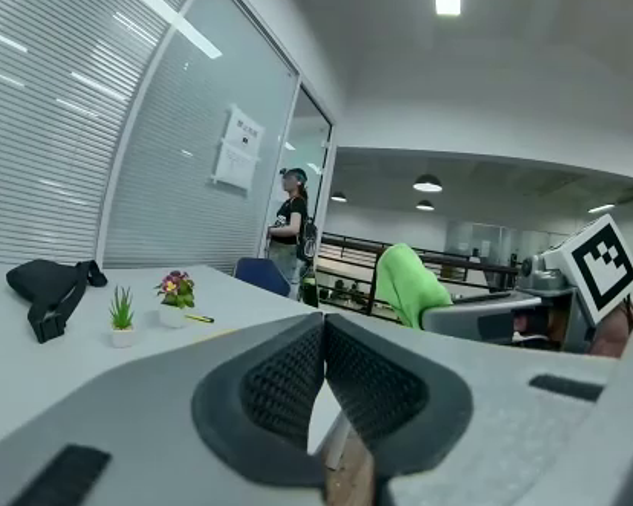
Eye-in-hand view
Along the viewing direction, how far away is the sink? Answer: Not visible.
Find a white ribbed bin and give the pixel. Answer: No white ribbed bin in this image.
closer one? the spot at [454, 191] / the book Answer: Not visible.
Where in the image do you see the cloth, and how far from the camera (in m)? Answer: [405, 282], 0.21 m
